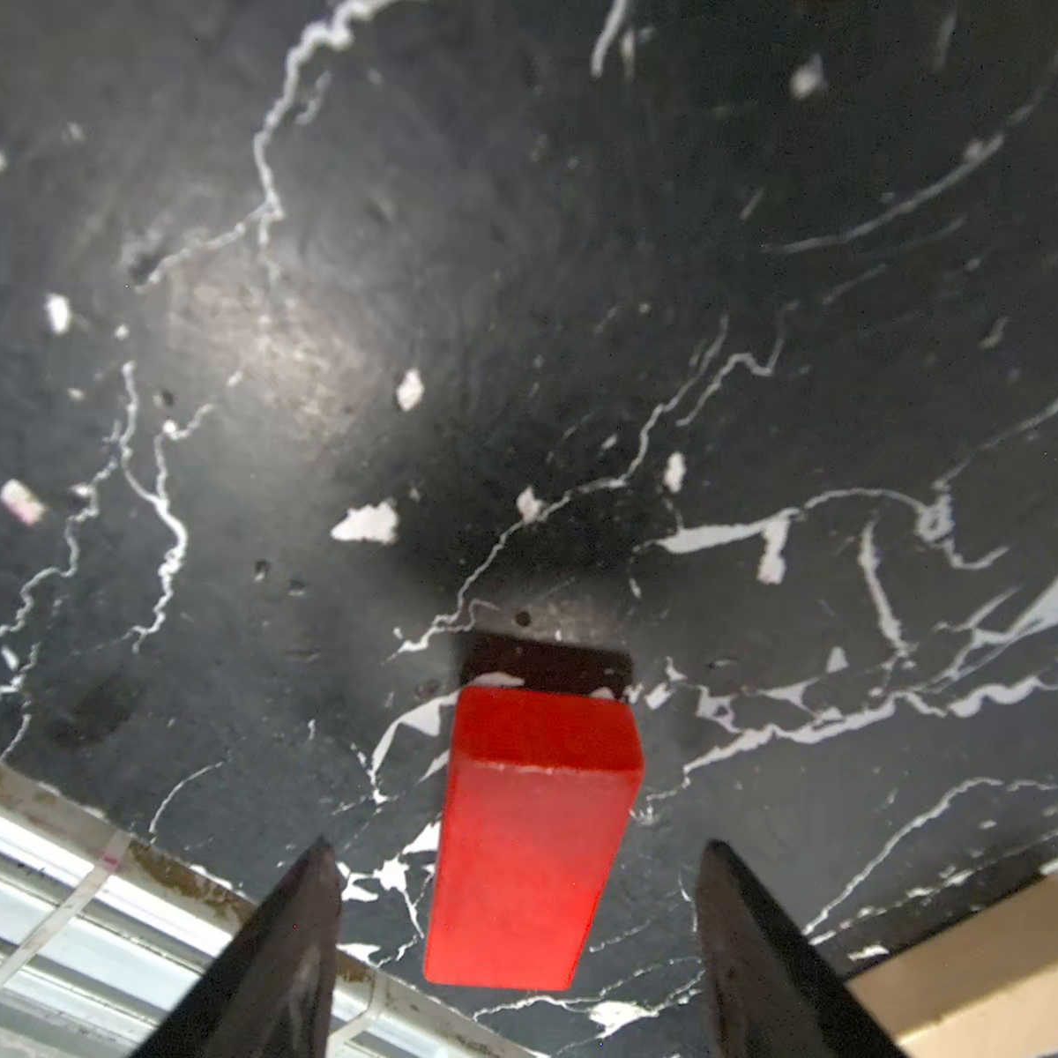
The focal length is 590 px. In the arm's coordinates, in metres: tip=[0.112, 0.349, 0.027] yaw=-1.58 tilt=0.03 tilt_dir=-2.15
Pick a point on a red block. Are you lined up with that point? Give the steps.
Red block: at (532, 832)
Spot straight below the gripper: (525, 858)
Error right in the image ≈ 0.002 m
Error up in the image ≈ 0.006 m
Image right, in the arm's axes = (cos(yaw), sin(yaw)) = (cos(-1.58), sin(-1.58)) = (-0.009, -1.000)
Image up, in the arm's axes = (-sin(yaw), cos(yaw)) = (1.000, -0.009)
Move = error right × image right + error up × image up = 0.002 × (-0.009, -1.000) + 0.006 × (1.000, -0.009) = (0.006, -0.002) m
Target = tip + move = (0.112, 0.349) + (0.006, -0.002) = (0.118, 0.347) m
Distance to move = √(0.006² + (-0.002)²) = 0.006 m
Lined up (within 0.02 m)? 0.006 < 0.02, so yes
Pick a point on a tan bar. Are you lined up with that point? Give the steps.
Tan bar: at (1010, 953)
Spot straight below the gripper: (525, 858)
Error right in the image ≈ 0.101 m
Error up in the image ≈ -0.037 m
Image right, in the arm's axes = (cos(yaw), sin(yaw)) = (cos(-1.58), sin(-1.58)) = (-0.009, -1.000)
Image up, in the arm's axes = (-sin(yaw), cos(yaw)) = (1.000, -0.009)
Move = error right × image right + error up × image up = 0.101 × (-0.009, -1.000) + (-0.037) × (1.000, -0.009) = (-0.038, -0.101) m
Target = tip + move = (0.112, 0.349) + (-0.038, -0.101) = (0.074, 0.248) m
Distance to move = √((-0.038)² + (-0.101)²) = 0.108 m
Lined up (within 0.02 m)? 0.108 ≥ 0.02, so no
